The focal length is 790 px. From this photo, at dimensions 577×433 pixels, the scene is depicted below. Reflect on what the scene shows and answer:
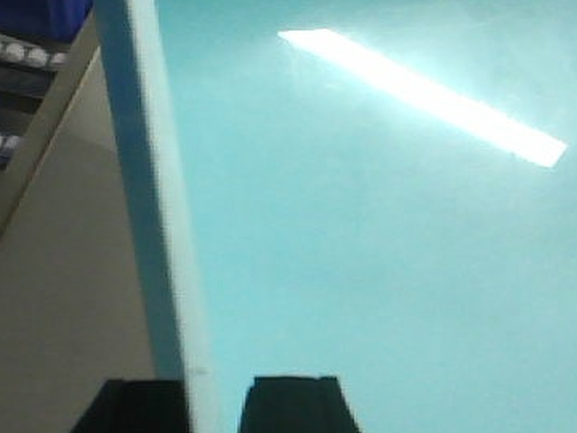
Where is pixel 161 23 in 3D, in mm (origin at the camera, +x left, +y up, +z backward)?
(35, 53, -214)

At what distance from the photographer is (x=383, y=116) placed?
22.1cm

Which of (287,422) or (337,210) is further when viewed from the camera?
(337,210)

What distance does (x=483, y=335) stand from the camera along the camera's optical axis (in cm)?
21.7

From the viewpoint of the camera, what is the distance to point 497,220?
0.227 metres

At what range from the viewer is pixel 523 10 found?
0.245 meters

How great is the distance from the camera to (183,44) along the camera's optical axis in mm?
212

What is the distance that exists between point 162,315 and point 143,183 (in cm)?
1.9

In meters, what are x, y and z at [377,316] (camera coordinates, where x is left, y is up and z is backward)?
(-0.022, -0.025, -0.205)

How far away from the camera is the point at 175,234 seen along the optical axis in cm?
10.7

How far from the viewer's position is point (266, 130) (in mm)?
207

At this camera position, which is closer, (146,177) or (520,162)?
(146,177)

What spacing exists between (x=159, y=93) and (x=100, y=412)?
4.3 centimetres

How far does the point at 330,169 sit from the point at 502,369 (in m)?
0.069

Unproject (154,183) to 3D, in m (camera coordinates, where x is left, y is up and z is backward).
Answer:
(0.018, 0.005, -0.109)

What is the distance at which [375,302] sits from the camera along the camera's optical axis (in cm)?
20.6

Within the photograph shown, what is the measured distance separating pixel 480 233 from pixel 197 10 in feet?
0.322

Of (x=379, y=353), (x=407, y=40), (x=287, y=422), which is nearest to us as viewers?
(x=287, y=422)

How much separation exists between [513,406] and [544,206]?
0.057 m

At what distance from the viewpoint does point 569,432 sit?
0.221 meters

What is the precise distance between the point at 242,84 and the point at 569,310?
0.110 meters

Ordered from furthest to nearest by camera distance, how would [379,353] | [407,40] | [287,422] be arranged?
[407,40]
[379,353]
[287,422]

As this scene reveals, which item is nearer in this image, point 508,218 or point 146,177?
point 146,177
